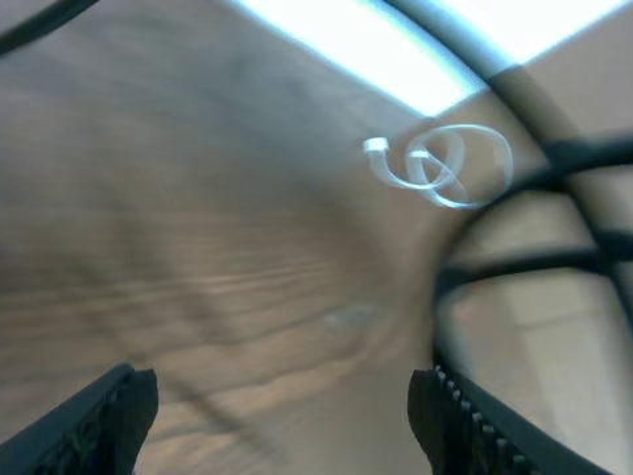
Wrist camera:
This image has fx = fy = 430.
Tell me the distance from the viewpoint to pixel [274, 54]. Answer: 42.4 centimetres
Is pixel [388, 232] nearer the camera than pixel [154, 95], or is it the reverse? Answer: Pixel [154, 95]
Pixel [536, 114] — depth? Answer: 73.7 centimetres
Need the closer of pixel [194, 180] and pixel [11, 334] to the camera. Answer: Pixel [11, 334]
